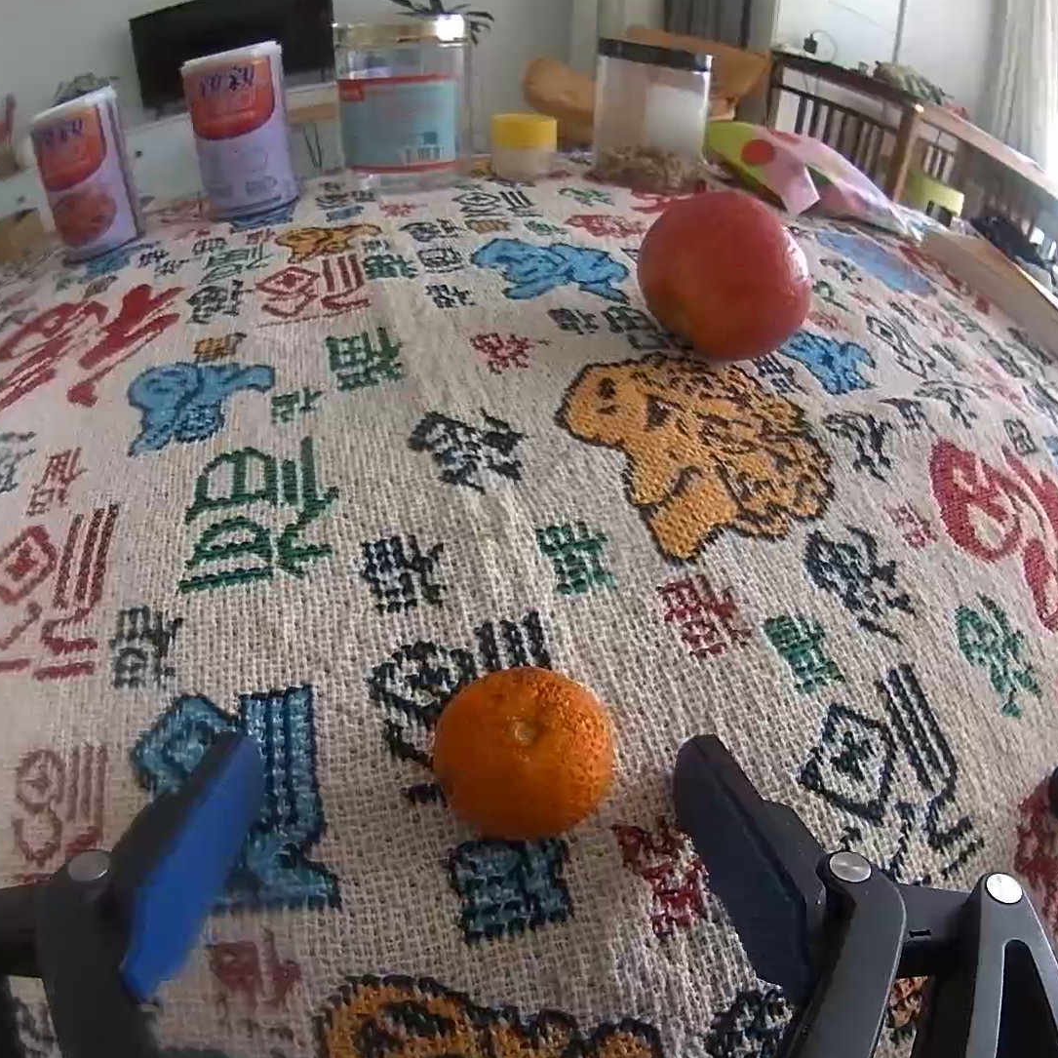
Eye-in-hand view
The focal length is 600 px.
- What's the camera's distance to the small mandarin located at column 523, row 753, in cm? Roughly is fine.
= 10
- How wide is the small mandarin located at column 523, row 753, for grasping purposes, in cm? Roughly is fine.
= 3
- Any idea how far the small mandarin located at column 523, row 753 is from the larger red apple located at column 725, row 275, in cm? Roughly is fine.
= 17
